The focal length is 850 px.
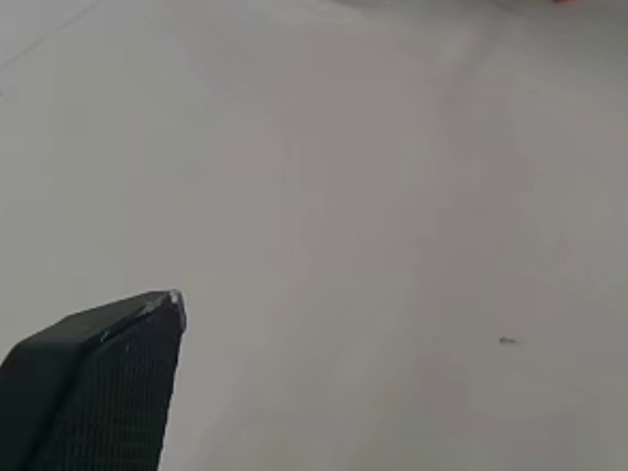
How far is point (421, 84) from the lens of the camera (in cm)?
34.2

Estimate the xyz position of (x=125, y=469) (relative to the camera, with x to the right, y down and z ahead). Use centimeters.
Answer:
(-1.8, 2.3, 8.4)

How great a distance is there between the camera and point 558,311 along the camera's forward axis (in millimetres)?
256

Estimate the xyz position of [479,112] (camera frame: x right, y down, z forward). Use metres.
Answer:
(0.065, -0.048, 0.330)

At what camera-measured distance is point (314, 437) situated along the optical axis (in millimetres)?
224

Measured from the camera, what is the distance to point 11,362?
7.8 centimetres

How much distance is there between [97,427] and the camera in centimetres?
7.8

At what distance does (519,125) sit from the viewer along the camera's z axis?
325mm

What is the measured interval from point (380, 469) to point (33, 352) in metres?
0.152

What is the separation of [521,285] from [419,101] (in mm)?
101

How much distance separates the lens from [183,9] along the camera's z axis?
376 millimetres

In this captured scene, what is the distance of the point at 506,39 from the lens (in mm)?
365

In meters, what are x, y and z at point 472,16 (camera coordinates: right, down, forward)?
(0.072, -0.098, 0.377)

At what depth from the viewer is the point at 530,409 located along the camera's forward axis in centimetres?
23.0

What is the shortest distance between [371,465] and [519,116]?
0.547 feet
